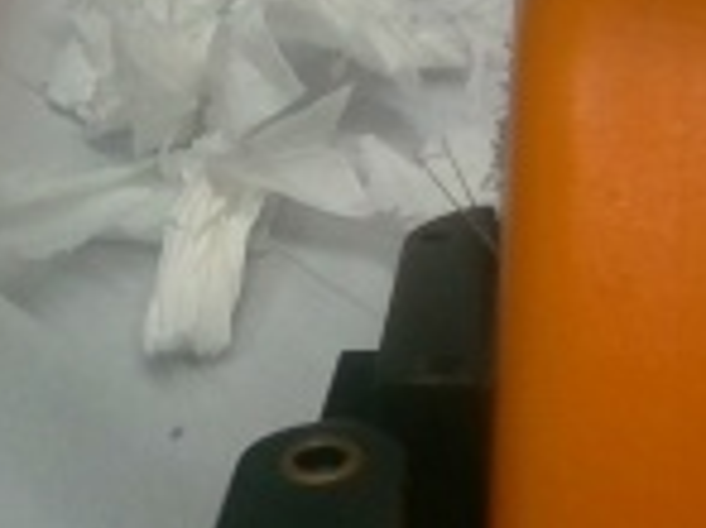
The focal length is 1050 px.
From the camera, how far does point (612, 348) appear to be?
2.72 inches

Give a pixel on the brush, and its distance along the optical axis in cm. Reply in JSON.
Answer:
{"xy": [669, 213], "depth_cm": 7.1}

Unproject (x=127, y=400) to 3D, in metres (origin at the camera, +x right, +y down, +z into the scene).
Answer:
(-0.048, 0.030, 0.237)

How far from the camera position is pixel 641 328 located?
0.227ft

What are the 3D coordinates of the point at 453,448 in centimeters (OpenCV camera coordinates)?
(0.8, 1.4, 8.0)

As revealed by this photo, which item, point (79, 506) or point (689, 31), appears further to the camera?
point (79, 506)

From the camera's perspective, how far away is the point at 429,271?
0.321ft

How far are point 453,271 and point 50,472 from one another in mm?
156

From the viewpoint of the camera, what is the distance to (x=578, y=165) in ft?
0.240

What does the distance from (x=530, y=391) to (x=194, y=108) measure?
0.648 ft

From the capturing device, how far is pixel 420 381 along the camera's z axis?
8.0 cm

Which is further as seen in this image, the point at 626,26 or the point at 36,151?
the point at 36,151

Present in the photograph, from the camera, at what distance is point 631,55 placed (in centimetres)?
7.5

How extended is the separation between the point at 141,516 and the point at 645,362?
0.169 m

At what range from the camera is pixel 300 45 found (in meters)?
0.257

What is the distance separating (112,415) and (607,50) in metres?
0.181

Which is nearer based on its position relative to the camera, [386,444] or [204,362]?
[386,444]

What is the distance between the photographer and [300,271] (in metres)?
0.250
